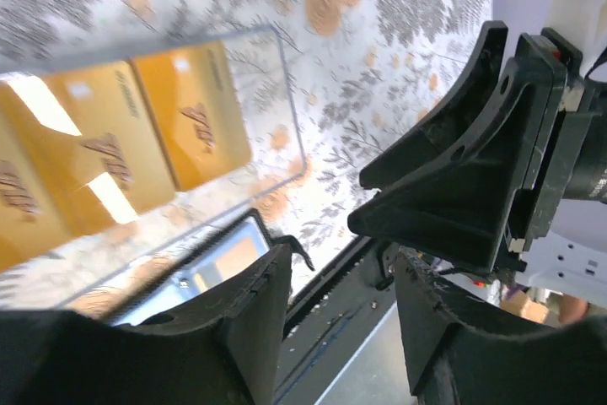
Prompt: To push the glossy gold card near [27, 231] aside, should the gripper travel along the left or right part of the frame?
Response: Left.

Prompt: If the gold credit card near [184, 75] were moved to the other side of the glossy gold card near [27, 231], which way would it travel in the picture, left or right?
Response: Left.

